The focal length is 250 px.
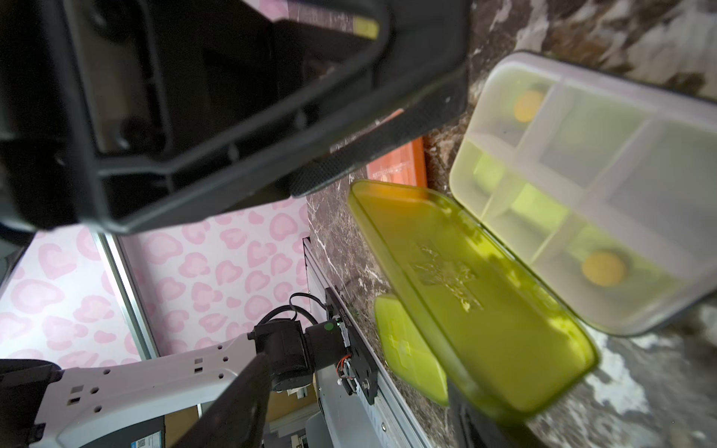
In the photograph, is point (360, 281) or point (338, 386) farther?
point (338, 386)

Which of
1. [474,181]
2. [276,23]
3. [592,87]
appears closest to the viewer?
[592,87]

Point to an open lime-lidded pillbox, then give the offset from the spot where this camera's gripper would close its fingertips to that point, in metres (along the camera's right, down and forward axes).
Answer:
(582, 185), offset (0.076, -0.063, -0.010)

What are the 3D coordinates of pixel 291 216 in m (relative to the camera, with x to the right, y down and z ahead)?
(-0.168, -0.020, 0.656)

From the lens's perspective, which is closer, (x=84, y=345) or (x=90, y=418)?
(x=90, y=418)

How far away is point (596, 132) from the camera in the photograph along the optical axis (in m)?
0.08

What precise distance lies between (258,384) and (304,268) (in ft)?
2.12

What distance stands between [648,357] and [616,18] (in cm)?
11.0

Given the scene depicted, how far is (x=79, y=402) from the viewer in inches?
9.90

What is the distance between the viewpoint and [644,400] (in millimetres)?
92

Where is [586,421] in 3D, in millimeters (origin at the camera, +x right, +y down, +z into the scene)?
(102, 81, 111)

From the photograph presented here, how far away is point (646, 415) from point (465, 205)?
0.319 feet

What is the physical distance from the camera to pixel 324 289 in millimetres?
498

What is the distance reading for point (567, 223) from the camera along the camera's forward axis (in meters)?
0.09

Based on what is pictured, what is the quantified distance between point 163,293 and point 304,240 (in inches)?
13.58

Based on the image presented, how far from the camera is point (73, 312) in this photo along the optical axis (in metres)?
0.53

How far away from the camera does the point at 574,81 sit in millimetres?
83

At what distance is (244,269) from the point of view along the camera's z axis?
648 mm
